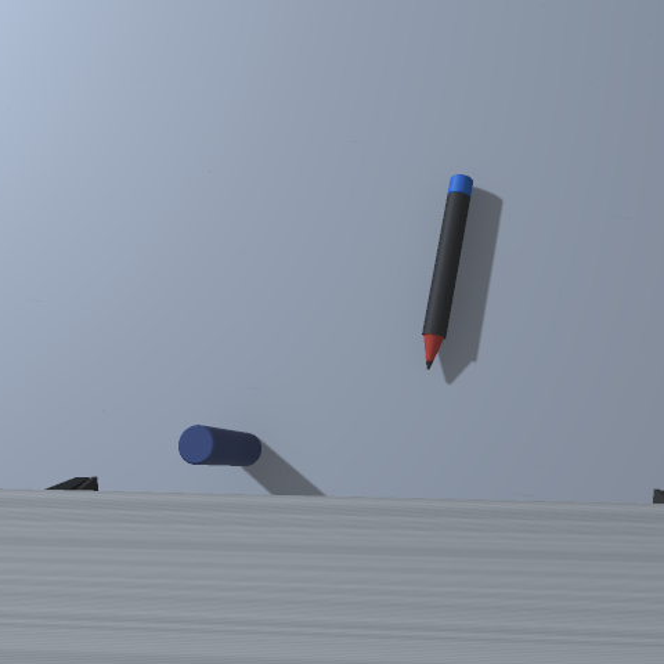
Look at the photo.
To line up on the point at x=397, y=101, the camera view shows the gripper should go up.
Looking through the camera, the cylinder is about 36 cm away.
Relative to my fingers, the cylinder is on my left.
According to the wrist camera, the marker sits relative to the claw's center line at 3 cm up.
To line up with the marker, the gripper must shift right.
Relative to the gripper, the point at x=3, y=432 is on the left.
